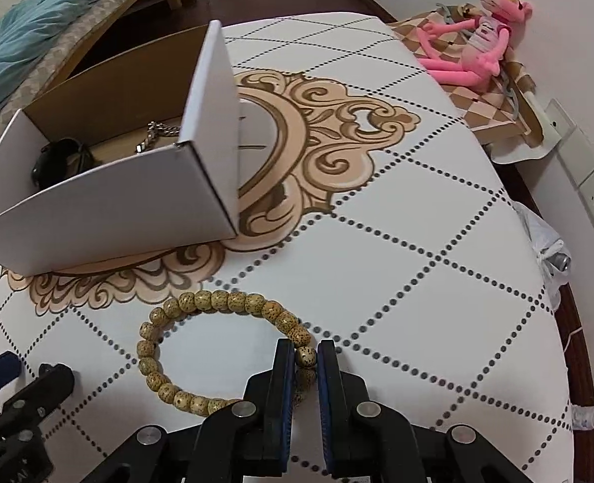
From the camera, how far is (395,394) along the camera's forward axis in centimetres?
11.7

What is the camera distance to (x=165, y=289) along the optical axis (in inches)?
5.90

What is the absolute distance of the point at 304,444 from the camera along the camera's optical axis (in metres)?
0.11

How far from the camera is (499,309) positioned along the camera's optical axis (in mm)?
129

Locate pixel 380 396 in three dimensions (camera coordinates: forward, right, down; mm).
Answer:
(118, 36, 66)

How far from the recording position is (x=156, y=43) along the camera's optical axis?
6.09 inches

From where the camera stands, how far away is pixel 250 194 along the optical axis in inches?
6.77

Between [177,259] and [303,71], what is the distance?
179mm

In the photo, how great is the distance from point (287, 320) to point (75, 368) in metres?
0.13

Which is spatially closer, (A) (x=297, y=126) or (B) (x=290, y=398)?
(B) (x=290, y=398)

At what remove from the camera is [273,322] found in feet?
0.44

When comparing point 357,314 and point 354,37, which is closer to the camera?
point 357,314

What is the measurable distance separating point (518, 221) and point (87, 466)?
28.7 centimetres

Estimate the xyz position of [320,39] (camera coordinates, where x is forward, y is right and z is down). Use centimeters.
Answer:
(25.5, 2.2, -19.8)

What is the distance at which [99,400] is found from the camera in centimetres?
12.4

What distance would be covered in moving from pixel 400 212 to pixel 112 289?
0.17 m

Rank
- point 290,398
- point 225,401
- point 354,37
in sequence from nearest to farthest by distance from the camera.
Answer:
point 290,398 < point 225,401 < point 354,37

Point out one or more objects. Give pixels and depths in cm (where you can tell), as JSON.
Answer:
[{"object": "tan beaded bracelet", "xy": [187, 316]}, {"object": "pink plush toy", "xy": [477, 45], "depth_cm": 48.0}]
